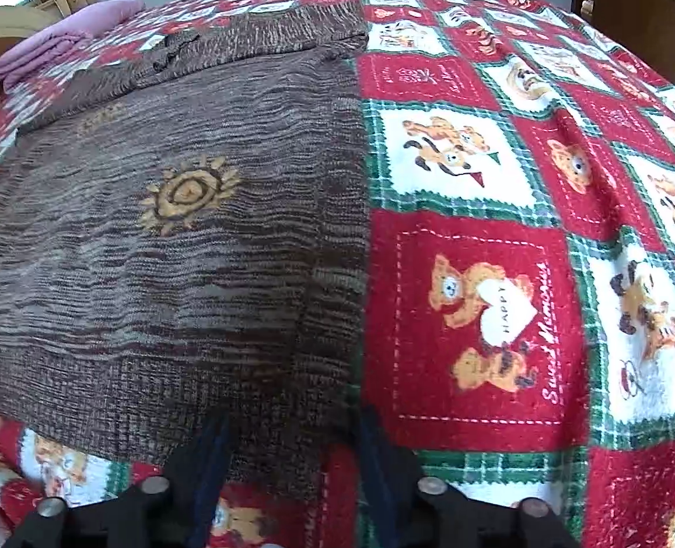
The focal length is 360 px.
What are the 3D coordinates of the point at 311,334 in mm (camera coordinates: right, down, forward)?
(-9, 21, 124)

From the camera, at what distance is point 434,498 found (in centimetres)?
6.5

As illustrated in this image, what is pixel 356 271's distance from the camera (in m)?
0.14

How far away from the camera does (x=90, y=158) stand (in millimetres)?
213

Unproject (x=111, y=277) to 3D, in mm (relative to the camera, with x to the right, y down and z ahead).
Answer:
(-105, -1, 144)

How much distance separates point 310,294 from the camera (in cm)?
13.2

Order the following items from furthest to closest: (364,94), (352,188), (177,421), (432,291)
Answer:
(364,94) → (352,188) → (432,291) → (177,421)

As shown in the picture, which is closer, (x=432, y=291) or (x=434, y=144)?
(x=432, y=291)

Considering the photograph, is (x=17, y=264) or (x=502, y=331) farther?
(x=17, y=264)

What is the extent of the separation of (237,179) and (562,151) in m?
0.19

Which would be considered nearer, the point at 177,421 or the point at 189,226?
the point at 177,421

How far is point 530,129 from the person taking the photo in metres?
0.19

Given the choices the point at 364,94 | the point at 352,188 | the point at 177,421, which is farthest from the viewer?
the point at 364,94

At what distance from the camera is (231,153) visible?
0.18 meters

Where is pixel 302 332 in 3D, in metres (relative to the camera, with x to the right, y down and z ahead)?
(-0.012, 0.020, 0.124)

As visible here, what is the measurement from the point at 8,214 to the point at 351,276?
0.28 m

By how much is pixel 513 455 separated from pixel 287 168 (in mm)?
155

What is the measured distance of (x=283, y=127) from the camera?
0.619ft

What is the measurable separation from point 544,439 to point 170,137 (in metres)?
0.25

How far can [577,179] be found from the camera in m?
0.16

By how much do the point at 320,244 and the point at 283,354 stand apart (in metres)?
0.05

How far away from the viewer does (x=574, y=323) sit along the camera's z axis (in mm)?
122

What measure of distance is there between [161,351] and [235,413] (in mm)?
40
